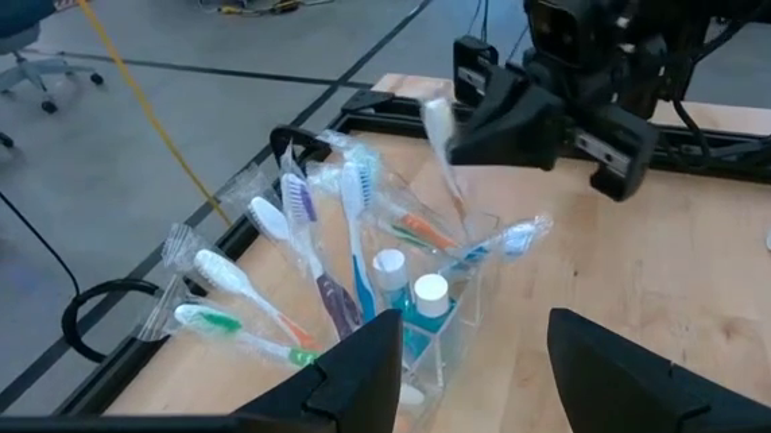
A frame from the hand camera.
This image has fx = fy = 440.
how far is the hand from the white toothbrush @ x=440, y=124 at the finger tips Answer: Distance is 22.1 centimeters.
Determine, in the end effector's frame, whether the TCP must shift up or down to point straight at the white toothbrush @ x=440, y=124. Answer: Shift up.
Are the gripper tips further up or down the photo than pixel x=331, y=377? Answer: In the photo, the gripper tips appear further up.
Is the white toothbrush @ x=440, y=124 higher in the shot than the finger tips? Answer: Yes.
